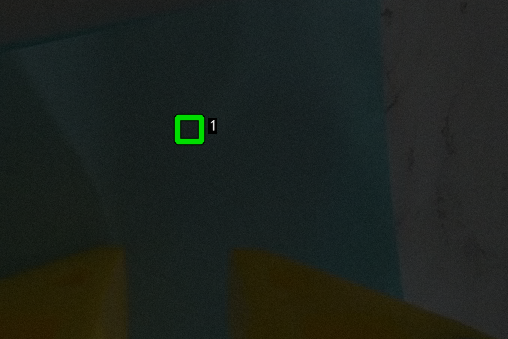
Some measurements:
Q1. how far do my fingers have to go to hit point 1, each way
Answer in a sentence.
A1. That's 0 centimetres to the right, 2 centimetres up and 1 centimetre forward.

